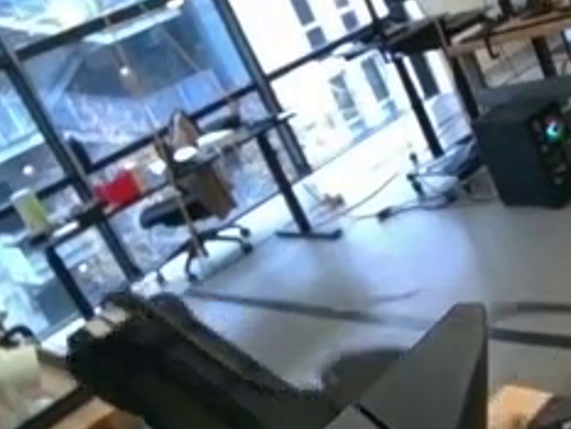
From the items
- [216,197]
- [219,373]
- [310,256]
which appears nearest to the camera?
[219,373]

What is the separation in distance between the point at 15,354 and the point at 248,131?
3.164 metres

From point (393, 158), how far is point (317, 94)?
0.639 meters

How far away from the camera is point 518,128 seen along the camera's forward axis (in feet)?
11.407

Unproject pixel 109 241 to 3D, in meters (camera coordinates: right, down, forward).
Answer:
(-0.942, 0.149, 4.796)

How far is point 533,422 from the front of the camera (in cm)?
90.7

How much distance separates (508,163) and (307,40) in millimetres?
1928

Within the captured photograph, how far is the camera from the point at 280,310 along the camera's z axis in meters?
3.927

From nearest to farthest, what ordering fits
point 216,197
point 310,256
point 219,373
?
point 219,373
point 310,256
point 216,197

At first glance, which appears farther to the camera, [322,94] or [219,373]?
[322,94]

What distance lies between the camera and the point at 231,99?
5.014 metres

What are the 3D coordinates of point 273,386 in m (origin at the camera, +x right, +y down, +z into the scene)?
(-0.006, 0.117, 0.563)

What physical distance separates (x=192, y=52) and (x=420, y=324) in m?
2.622

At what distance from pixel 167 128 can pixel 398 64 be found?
1.395 metres

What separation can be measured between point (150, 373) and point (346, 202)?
14.212ft

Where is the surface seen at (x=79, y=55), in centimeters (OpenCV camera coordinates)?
(-111.3, -89.8, 485.9)

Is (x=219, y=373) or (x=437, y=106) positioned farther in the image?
(x=437, y=106)

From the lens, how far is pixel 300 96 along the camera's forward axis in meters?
5.097

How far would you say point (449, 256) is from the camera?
3.541m

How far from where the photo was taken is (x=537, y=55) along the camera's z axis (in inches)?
139.08

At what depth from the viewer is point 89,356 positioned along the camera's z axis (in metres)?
0.659

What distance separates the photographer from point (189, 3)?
5004 millimetres
